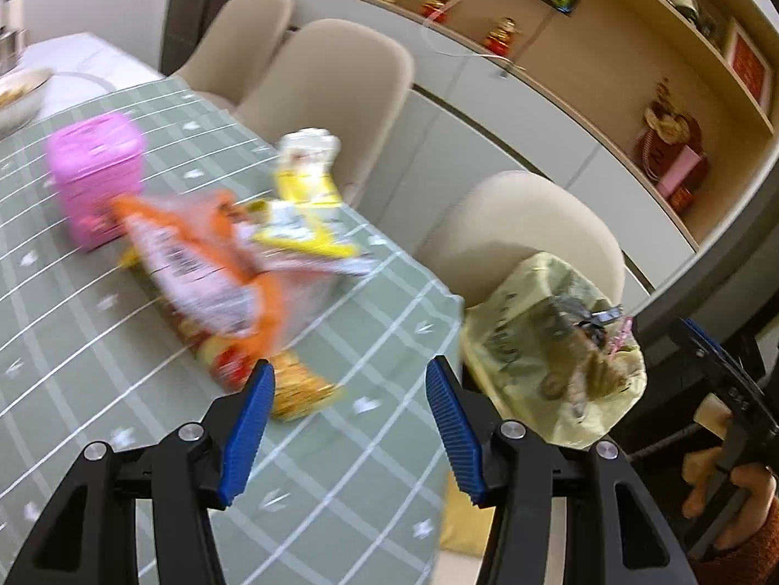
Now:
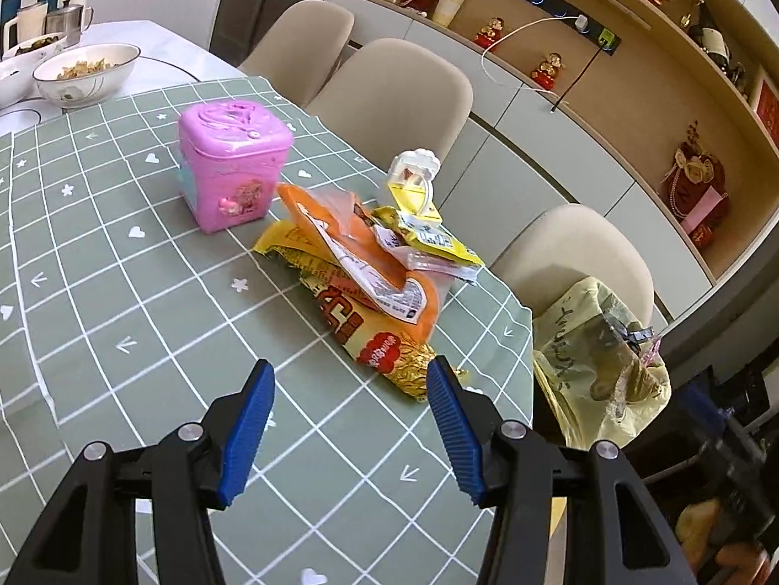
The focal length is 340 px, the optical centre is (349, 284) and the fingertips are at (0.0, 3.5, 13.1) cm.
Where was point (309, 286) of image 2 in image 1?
[159, 299]
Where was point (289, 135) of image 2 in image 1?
[137, 142]
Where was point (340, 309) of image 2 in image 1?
[185, 323]
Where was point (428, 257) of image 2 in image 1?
[290, 253]
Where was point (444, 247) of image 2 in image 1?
[299, 240]
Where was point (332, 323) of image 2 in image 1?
[183, 337]
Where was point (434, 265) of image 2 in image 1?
[297, 262]
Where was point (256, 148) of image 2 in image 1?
[99, 164]
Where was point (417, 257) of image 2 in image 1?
[274, 255]
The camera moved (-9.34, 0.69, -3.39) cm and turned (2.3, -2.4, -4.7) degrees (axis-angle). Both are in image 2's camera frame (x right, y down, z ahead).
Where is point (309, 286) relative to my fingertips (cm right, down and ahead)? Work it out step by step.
Same point in image 1: (159, 299)
Lens distortion: too large to triangulate
Estimated depth ~ 25.6 cm
Right of the camera = (x - centre x) * depth / focal length = (309 - 349) * 25.6 / 340 = -3.0 cm
Down from the camera = (y - centre y) * depth / focal length = (286 - 284) * 25.6 / 340 = 0.2 cm
Offset = (right, down, depth) - fingertips = (-3.0, 0.2, 25.6) - (0.0, 3.5, 13.1) = (-3.0, -3.3, 12.5) cm
Would closing now pinch that exact spot? no
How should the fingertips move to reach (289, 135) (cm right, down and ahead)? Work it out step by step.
Same point in image 1: (137, 142)
Lens distortion: too large to triangulate
Estimated depth ~ 24.4 cm
Right of the camera ~ -4.6 cm
Down from the camera ~ -11.7 cm
Offset = (right, down, depth) - fingertips = (-4.6, -11.7, 24.4) - (0.0, 3.5, 13.1) = (-4.6, -15.2, 11.3) cm
Would closing now pinch that exact spot? no
